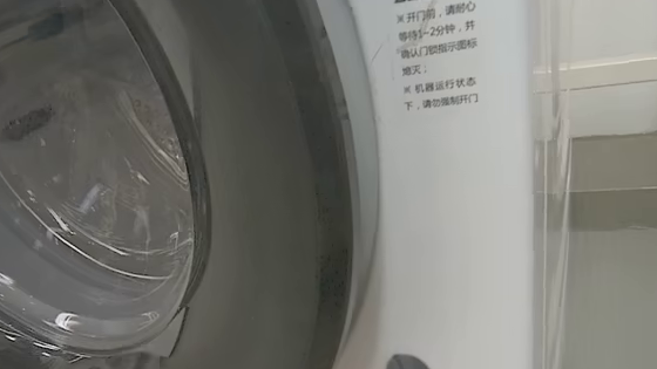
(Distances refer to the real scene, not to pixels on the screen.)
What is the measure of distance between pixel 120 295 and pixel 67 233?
0.207 ft

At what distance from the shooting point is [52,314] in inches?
16.96

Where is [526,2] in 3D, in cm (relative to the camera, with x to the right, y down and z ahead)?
(7.0, -6.4, 23.7)

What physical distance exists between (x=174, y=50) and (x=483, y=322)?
0.190 meters

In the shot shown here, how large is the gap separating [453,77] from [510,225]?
6.8 centimetres

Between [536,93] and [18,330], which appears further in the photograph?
[18,330]

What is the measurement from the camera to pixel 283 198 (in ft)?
0.826

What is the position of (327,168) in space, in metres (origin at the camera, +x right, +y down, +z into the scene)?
(-0.001, -0.006, 0.237)

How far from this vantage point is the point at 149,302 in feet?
1.297

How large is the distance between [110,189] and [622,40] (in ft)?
3.386

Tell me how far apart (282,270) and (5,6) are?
23.6 centimetres

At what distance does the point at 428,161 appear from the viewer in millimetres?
265

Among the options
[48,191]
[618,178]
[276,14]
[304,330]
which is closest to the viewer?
[276,14]

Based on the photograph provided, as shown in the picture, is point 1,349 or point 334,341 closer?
point 334,341

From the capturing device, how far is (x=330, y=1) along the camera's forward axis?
0.791ft

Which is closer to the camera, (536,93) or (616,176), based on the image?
(536,93)

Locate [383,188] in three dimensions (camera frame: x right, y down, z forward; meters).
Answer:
(0.024, 0.002, 0.277)

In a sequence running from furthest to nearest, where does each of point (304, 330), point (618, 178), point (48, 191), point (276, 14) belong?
point (618, 178) → point (48, 191) → point (304, 330) → point (276, 14)

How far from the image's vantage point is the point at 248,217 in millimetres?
268

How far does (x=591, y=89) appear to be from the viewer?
1.194m

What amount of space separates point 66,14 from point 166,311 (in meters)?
0.188

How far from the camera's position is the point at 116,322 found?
0.406 m

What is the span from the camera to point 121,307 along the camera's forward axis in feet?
1.352
